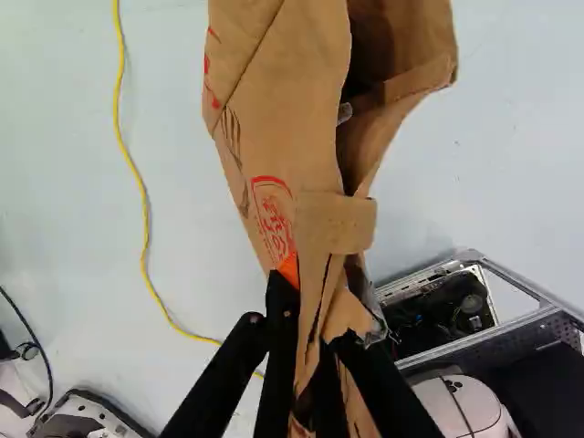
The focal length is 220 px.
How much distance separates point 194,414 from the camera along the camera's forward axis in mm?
80

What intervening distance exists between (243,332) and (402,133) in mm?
640

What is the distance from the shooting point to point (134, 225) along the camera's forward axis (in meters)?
0.71

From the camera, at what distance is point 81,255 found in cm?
75.4

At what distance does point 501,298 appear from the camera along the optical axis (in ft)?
2.27

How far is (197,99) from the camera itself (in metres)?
0.60

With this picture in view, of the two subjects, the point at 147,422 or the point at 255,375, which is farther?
the point at 147,422

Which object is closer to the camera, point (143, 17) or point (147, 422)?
point (143, 17)

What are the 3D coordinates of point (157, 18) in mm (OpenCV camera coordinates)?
(-376, -551, 547)

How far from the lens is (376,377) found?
0.313 ft

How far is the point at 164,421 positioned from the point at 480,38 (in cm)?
174.5

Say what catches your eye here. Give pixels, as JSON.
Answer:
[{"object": "folded paper strap", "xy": [338, 222]}]

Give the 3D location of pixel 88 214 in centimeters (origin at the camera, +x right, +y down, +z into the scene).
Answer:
(-70.7, -4.8, 71.0)

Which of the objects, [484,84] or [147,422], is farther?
[147,422]

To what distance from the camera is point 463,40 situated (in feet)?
1.69

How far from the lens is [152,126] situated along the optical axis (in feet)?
2.04

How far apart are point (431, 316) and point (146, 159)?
0.93m

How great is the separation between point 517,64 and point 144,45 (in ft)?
3.18
